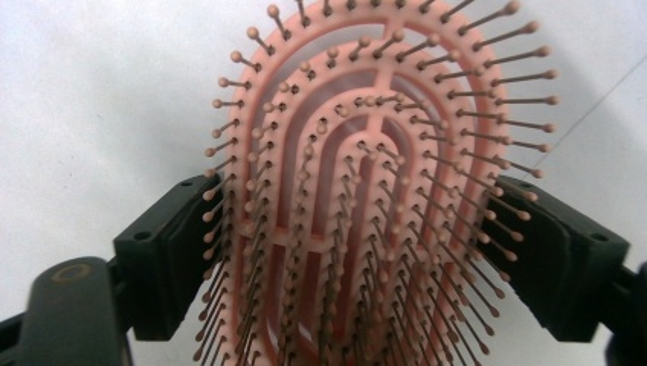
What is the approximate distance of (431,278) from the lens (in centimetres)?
8.2

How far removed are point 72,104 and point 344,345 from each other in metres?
0.099

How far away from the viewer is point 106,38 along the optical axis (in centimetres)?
8.7

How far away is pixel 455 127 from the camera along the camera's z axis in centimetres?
7.3

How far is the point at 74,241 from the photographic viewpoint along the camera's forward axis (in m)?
0.100

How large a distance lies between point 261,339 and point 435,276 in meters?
0.048

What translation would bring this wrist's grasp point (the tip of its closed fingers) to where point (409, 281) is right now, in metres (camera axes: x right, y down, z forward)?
(0.013, 0.016, -0.030)

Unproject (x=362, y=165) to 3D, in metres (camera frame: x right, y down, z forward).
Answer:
(0.009, -0.004, 0.076)

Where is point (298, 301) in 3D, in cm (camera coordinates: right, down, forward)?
(-0.6, 3.0, 8.4)

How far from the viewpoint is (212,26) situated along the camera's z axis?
0.282ft

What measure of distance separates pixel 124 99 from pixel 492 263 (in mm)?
107

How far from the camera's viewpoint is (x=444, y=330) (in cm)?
8.7

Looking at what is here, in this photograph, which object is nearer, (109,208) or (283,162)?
(283,162)

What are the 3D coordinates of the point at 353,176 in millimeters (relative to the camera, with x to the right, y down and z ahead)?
(7, -2, 75)

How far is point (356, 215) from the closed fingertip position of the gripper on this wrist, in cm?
3.4

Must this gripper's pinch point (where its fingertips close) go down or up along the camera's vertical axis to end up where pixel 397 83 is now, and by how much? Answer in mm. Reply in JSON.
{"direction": "up", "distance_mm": 30}

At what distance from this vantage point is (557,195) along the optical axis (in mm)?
97

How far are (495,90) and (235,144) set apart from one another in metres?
0.058

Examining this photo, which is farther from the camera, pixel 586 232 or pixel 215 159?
pixel 215 159

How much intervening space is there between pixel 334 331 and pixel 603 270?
60mm

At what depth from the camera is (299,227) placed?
7.9 cm

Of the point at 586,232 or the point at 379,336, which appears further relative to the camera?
the point at 379,336

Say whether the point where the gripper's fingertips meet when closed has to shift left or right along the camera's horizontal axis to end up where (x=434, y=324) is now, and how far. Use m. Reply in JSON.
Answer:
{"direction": "right", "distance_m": 0.020}

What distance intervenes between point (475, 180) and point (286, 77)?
0.050 metres

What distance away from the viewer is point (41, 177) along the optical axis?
0.095m
